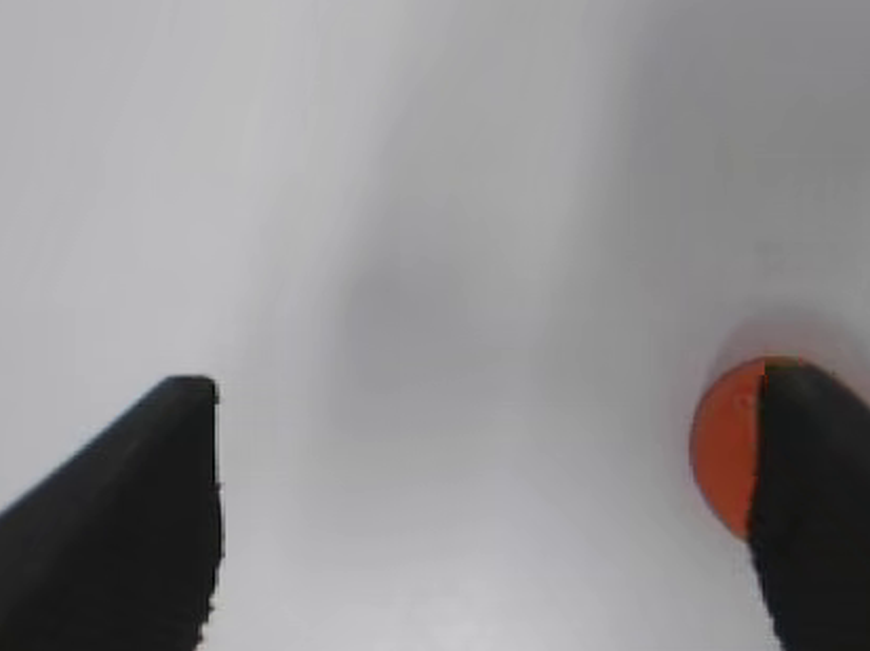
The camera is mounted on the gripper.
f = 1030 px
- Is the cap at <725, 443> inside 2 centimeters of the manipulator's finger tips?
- No.
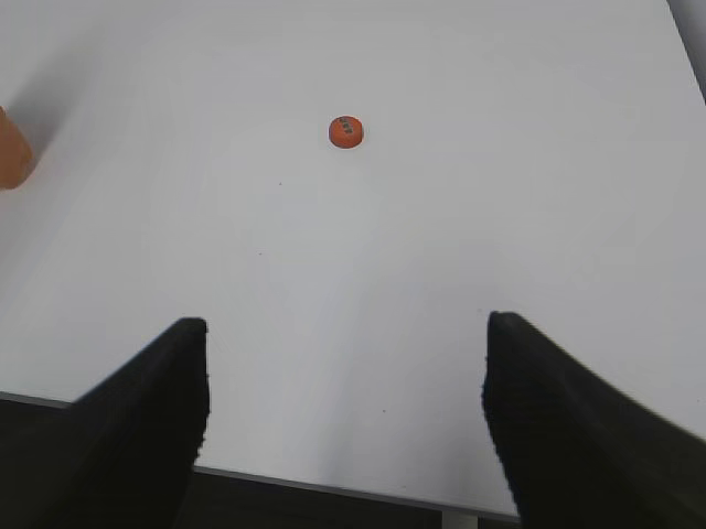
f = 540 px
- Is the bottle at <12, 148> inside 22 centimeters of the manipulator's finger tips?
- No.
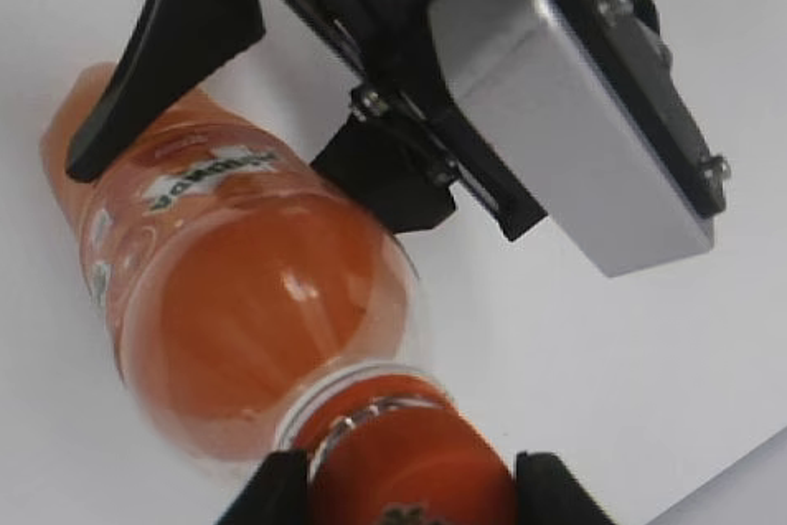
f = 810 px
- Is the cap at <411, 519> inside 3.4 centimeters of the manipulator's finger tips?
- Yes.
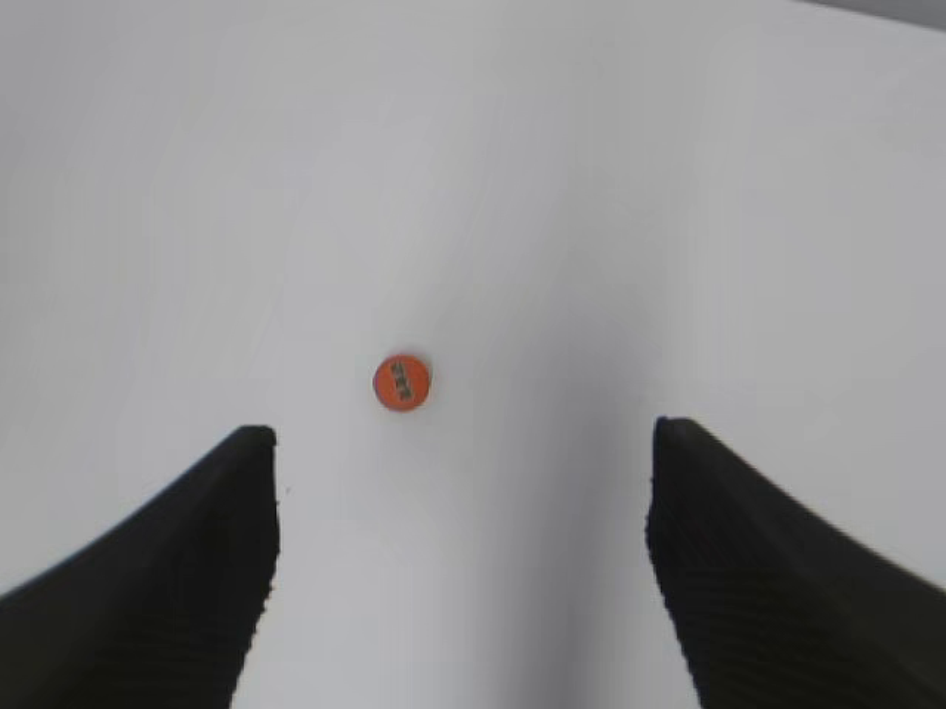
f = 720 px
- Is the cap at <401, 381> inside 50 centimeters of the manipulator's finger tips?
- Yes.
